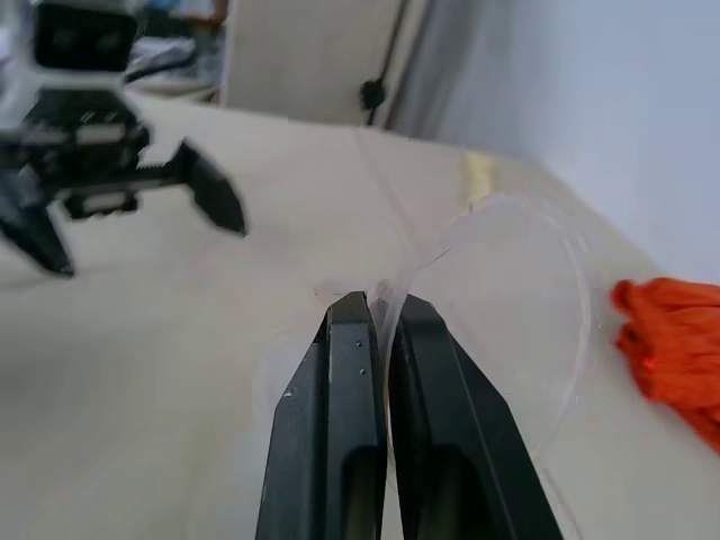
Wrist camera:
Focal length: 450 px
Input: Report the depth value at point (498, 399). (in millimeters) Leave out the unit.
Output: 65
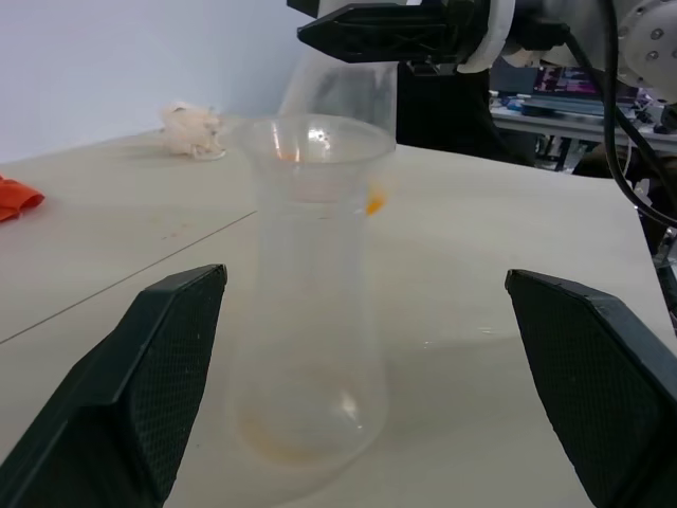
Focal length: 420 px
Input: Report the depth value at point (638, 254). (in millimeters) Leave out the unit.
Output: 411
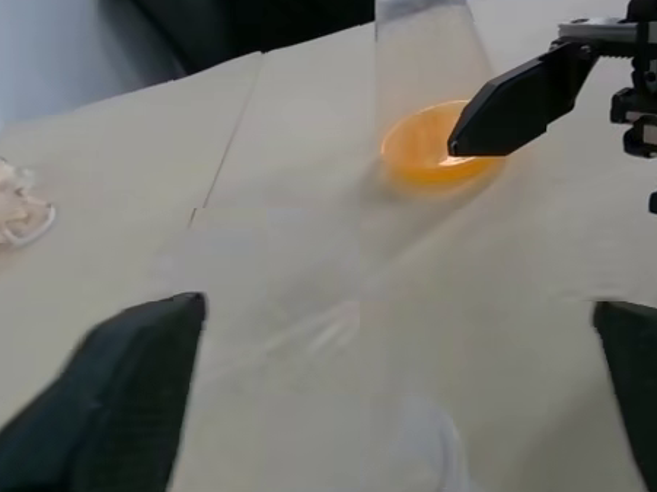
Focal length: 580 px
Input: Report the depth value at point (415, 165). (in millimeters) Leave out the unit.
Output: 395
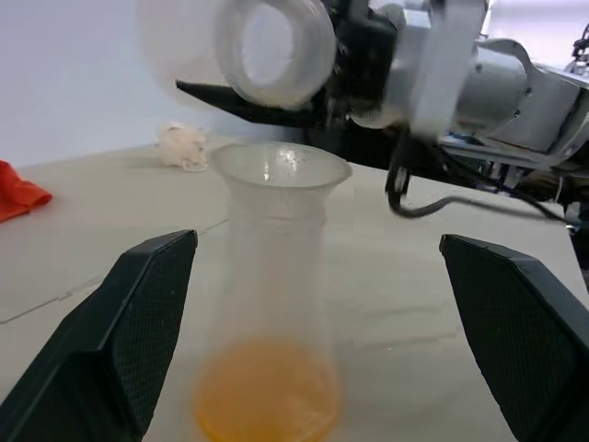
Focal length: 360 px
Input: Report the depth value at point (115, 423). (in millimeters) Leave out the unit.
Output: 62
